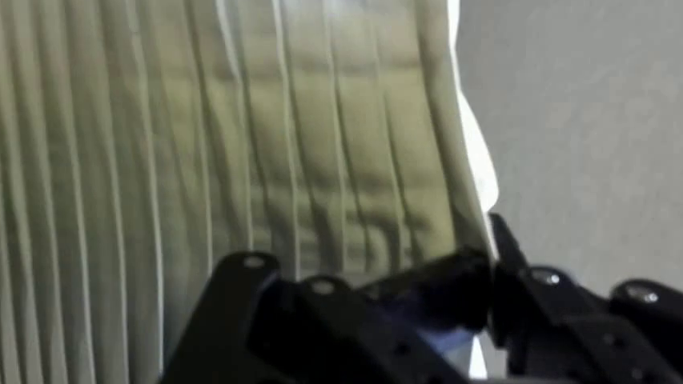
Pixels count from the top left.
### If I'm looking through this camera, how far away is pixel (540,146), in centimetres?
34.1 cm

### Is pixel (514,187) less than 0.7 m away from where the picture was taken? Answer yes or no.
Yes

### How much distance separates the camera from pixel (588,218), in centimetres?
31.3 cm

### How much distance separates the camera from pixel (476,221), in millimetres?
158 mm

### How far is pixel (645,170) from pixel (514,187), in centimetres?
6.9 cm

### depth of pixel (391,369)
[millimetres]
94 mm

